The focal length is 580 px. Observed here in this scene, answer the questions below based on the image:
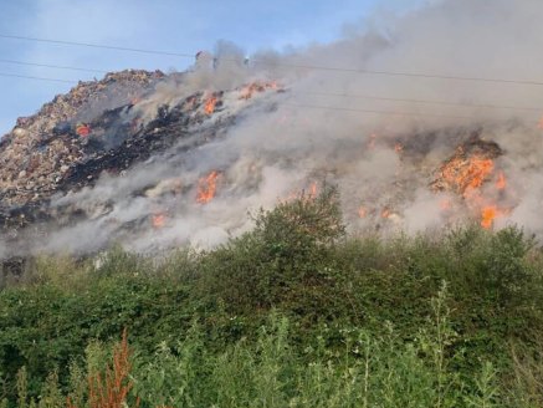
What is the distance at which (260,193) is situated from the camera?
20281mm

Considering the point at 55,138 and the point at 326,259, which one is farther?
the point at 55,138

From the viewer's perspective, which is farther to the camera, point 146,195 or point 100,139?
point 100,139

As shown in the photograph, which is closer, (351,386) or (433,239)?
(351,386)

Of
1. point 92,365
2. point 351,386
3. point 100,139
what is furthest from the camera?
point 100,139

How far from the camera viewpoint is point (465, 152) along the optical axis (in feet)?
63.6

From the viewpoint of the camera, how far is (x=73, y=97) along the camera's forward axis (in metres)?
33.7

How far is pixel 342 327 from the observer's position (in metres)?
7.77

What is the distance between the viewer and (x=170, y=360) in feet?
19.3

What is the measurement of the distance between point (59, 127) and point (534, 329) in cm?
2711

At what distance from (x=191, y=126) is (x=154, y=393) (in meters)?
23.3

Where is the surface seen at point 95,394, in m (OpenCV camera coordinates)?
(-1.13, 1.22, 3.65)

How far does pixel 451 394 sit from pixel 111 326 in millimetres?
5088

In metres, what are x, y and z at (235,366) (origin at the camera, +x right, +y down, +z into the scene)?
(-0.36, 1.63, 5.76)

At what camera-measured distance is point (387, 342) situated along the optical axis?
7.05 meters

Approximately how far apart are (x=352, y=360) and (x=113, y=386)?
377 cm

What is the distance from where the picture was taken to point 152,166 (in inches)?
931

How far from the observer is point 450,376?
5.84 m

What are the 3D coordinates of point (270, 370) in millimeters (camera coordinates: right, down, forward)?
(-11, 1342, 4618)

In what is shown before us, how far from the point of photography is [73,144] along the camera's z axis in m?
27.4

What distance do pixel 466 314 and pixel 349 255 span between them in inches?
89.6

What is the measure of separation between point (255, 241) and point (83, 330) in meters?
2.88

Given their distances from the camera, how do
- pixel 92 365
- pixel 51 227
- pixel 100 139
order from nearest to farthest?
pixel 92 365, pixel 51 227, pixel 100 139
